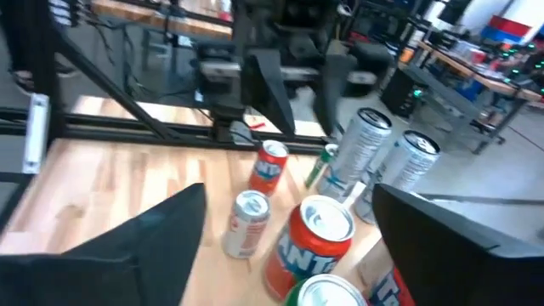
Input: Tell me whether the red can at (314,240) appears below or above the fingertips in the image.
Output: below
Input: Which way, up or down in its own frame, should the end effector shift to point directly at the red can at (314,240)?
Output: down
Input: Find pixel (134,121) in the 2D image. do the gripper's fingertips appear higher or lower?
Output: lower
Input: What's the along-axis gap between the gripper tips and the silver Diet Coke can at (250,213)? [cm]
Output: 27
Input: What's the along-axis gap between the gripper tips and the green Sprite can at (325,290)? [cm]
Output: 6
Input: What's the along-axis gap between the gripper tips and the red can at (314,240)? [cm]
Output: 11
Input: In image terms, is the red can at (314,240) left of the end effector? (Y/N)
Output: N
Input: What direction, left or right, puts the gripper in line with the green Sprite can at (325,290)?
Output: right
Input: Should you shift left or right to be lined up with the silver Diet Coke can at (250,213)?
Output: left
